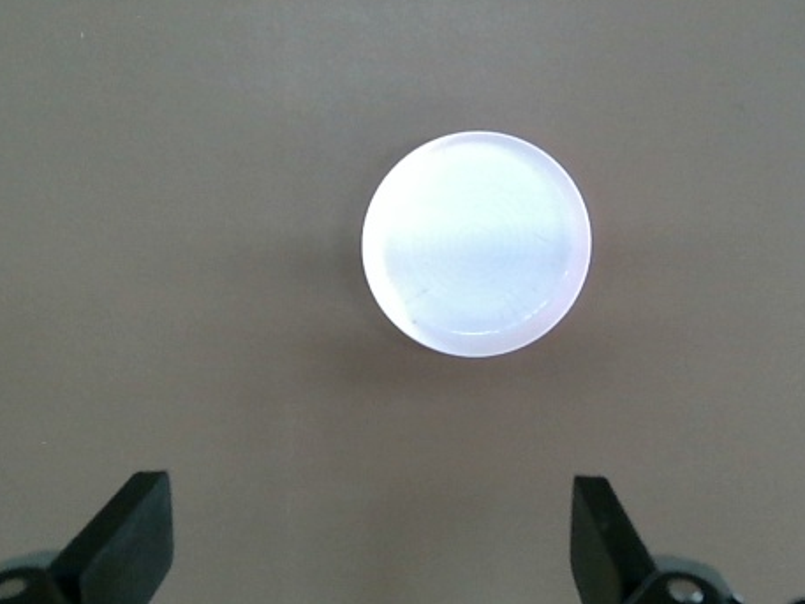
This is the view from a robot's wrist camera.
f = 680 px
> how to center the jaws on the white plate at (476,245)? left or right, up or down, how much
58 millimeters right and 12 millimeters up.
> What advance is still needed to bring the fingertips level with the white plate?
405 millimeters or so.
